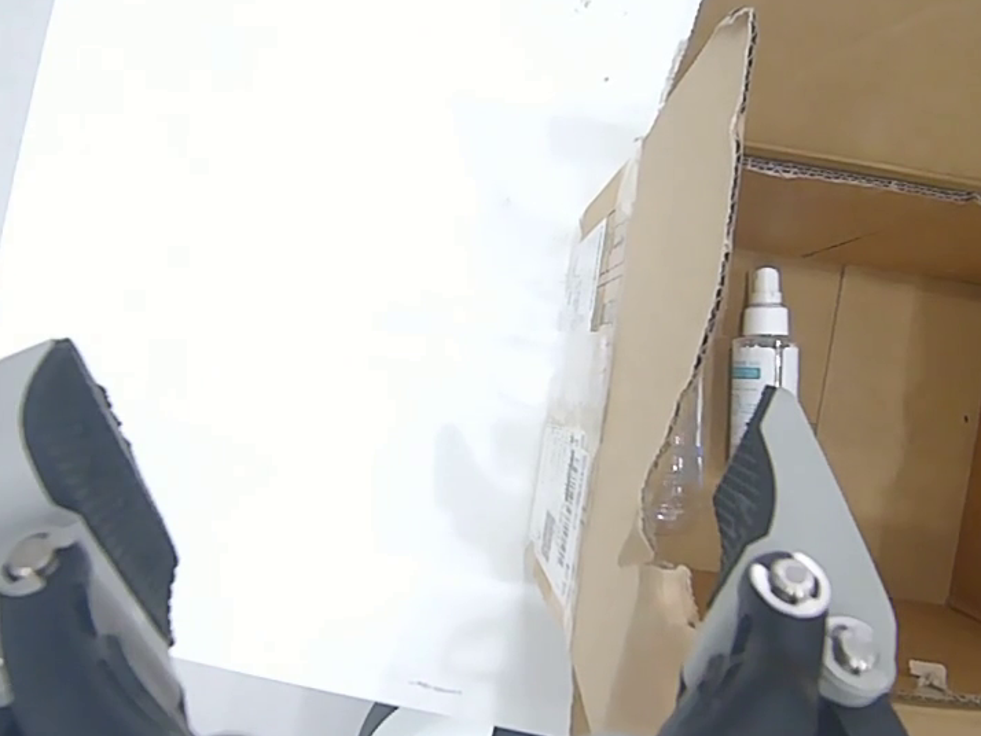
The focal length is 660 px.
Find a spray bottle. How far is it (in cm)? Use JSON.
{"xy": [761, 357], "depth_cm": 40.8}
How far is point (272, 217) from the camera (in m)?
0.449
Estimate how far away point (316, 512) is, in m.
0.450
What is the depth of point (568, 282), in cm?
44.7
